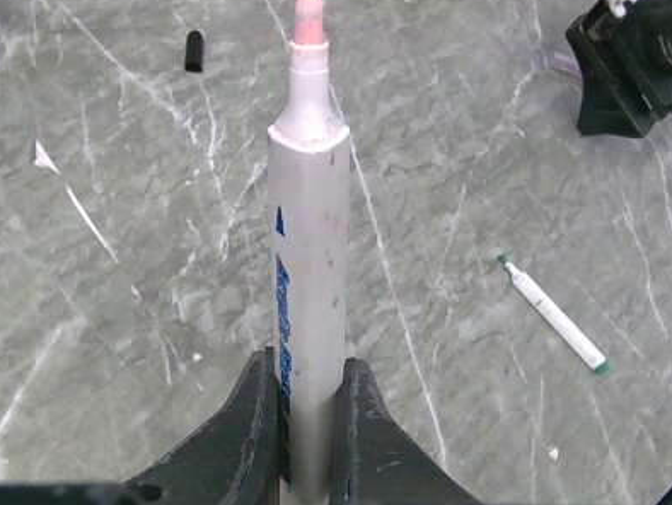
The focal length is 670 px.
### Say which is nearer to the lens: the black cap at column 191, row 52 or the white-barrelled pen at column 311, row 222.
white-barrelled pen

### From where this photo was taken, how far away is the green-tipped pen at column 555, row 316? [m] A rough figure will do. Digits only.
0.48

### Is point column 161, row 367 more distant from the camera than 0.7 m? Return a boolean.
false

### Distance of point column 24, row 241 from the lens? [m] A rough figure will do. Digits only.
0.40

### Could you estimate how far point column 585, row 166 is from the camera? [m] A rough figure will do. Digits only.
0.57

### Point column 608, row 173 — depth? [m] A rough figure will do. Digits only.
0.57

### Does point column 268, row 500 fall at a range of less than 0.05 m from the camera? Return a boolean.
false

